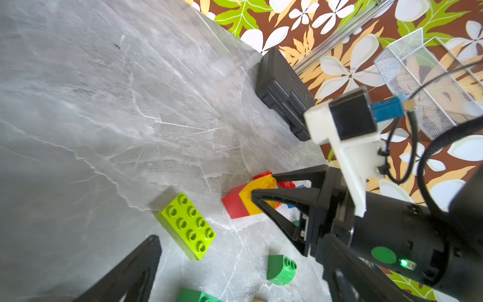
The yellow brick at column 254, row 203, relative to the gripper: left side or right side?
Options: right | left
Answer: right
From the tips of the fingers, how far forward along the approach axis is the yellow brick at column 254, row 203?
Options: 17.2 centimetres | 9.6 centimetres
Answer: 9.6 centimetres
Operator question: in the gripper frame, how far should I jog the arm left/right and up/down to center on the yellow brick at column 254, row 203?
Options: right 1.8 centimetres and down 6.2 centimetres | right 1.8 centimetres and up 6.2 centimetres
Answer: right 1.8 centimetres and down 6.2 centimetres
